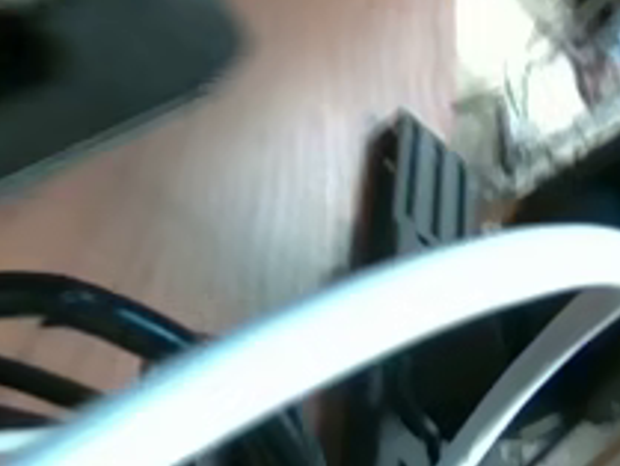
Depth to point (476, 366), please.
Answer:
roughly 0.392m
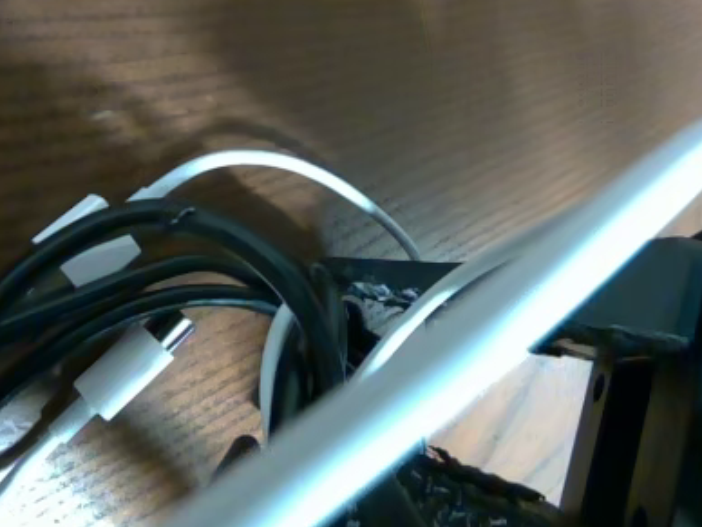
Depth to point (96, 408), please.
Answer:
roughly 0.105m
